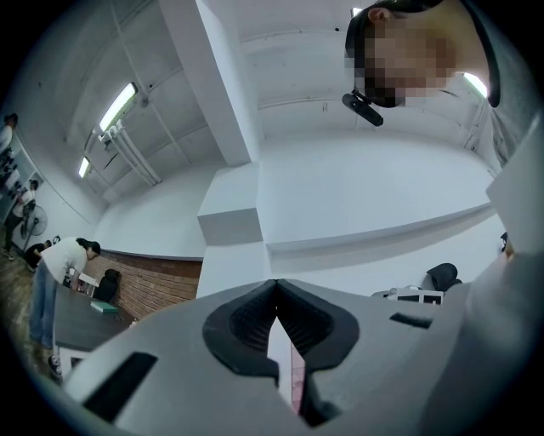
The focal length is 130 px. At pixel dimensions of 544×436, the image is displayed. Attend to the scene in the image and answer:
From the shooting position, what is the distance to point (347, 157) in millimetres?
1108

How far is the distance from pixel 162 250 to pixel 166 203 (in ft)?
2.55

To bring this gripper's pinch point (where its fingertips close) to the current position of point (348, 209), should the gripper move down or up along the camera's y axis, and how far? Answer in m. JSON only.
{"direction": "up", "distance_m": 0.099}

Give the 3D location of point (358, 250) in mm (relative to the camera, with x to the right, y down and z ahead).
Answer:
(559, 229, 741)

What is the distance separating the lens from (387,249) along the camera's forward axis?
0.69 meters

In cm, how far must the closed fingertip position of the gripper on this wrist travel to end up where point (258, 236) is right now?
63.2

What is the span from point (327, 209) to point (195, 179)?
1.65 meters

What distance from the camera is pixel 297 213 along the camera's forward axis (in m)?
0.83

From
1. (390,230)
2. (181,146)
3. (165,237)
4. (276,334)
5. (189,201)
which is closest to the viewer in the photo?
(276,334)

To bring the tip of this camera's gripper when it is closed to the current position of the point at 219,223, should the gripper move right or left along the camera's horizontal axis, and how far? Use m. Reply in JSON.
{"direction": "left", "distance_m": 0.334}

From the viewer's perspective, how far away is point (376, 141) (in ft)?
4.03

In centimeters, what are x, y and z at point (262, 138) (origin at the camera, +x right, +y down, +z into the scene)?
(-14.8, -104.9, 157.7)

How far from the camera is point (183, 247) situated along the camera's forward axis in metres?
0.92

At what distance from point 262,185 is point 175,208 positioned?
1114 mm

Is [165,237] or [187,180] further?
[187,180]

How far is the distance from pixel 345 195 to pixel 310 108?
1.39m

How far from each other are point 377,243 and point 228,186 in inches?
44.20

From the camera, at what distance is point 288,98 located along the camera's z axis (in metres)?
1.36

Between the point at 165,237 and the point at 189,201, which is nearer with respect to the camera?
the point at 165,237

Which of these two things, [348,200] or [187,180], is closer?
[348,200]

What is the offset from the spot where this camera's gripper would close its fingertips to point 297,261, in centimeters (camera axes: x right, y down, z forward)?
(14.7, 24.4, 68.9)

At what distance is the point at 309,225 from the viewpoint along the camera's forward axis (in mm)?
762

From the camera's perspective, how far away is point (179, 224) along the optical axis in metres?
1.09

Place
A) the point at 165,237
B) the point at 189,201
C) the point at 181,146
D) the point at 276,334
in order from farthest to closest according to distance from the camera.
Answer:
the point at 181,146, the point at 189,201, the point at 165,237, the point at 276,334

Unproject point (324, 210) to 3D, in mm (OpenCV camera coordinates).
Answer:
(332, -34, 802)

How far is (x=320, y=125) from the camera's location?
1.55 metres

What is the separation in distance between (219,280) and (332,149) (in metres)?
1.56
